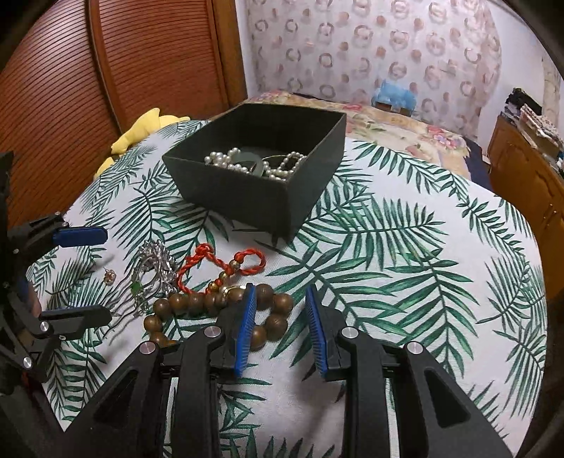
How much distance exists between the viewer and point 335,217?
17.5cm

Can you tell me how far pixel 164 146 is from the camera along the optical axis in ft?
1.021

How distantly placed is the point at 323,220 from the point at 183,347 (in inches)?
5.50

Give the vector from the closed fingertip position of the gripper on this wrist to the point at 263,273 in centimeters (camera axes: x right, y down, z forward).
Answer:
(-1.3, -1.2, 2.2)

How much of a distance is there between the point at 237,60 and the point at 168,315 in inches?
94.99

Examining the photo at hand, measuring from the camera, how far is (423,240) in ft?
0.501

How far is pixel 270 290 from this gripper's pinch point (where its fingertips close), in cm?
0.9

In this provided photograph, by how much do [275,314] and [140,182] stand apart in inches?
10.30

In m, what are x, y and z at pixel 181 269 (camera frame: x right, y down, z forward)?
(-0.075, 0.024, 0.151)

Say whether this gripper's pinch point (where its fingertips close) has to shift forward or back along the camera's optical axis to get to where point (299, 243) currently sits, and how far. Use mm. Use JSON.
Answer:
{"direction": "forward", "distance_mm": 34}

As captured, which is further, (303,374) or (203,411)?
(303,374)

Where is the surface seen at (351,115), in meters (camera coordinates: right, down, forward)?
(0.386, -0.673, 1.014)

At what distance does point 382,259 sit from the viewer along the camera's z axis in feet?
0.482

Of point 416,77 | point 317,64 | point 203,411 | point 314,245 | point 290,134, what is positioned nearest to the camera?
point 203,411

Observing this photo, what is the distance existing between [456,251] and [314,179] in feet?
0.453

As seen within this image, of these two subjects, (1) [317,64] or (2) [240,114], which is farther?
(1) [317,64]

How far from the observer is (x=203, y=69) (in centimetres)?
90.5

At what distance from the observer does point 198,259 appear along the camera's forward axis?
0.527 feet

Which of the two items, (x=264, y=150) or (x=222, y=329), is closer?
(x=222, y=329)

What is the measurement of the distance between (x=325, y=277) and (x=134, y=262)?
0.167m

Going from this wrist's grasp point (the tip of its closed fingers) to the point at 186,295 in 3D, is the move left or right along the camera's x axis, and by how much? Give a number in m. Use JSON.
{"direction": "left", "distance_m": 0.065}

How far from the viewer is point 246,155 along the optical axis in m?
0.210

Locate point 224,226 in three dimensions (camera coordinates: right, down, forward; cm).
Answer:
(-4.8, -0.9, 18.1)

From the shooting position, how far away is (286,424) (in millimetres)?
88

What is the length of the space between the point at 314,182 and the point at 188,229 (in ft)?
0.385

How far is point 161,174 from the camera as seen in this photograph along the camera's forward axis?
0.826 ft

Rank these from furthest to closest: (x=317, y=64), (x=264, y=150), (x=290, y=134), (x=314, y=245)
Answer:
(x=317, y=64), (x=264, y=150), (x=290, y=134), (x=314, y=245)
